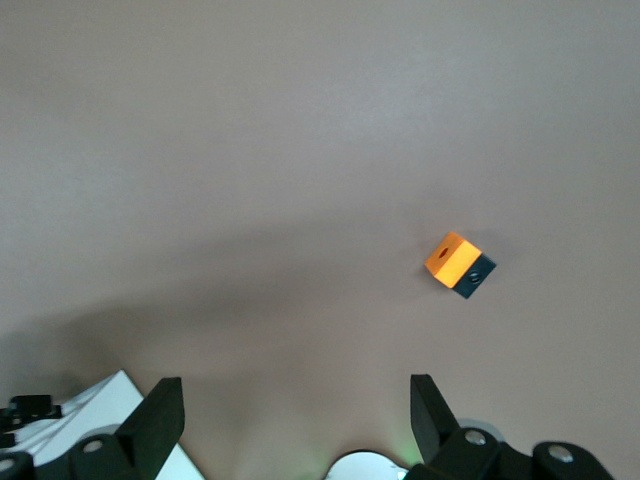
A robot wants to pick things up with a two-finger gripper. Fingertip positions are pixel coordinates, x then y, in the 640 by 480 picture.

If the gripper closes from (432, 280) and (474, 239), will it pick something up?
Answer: Yes

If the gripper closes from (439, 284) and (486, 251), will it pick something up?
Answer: Yes

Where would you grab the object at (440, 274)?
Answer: [[446, 289], [478, 244]]

